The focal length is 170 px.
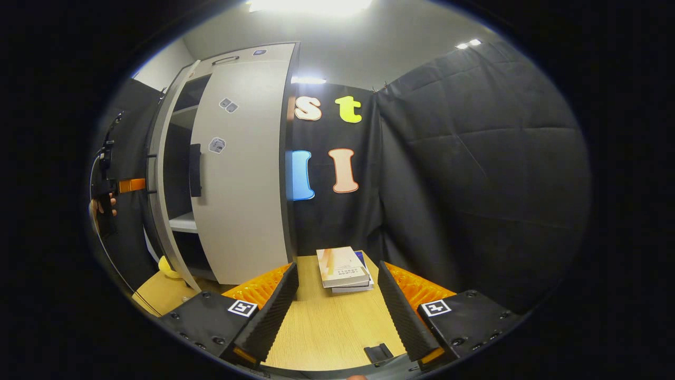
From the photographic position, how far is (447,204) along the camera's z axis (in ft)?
2.213

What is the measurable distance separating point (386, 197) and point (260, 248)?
840mm

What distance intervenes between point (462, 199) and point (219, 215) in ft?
2.968

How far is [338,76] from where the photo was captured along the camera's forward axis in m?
1.064

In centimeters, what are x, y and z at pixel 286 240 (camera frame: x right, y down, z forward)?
(-14.5, 15.1, 43.6)

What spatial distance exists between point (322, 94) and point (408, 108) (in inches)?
23.15

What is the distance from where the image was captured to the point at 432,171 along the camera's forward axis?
744mm

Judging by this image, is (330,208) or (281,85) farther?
(330,208)

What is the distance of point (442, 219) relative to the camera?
2.304ft

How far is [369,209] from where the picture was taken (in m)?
1.095

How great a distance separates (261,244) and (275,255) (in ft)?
0.178

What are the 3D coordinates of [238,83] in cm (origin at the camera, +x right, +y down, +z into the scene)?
(-29.3, -36.8, 32.1)

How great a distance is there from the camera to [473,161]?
518mm

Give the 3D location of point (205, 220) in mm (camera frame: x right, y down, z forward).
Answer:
(-379, 87, 362)

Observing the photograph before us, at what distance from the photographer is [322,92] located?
3.211 feet

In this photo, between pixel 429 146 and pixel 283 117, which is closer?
pixel 283 117

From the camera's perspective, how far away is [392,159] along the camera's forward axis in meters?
1.010

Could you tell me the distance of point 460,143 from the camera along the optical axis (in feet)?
1.852

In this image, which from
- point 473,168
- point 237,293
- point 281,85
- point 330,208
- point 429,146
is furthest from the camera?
point 330,208

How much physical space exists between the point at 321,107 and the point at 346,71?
22.41 inches

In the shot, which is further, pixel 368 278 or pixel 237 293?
pixel 368 278

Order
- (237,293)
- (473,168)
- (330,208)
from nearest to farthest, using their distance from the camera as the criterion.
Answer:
(237,293) < (473,168) < (330,208)

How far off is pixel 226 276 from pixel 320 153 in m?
0.858
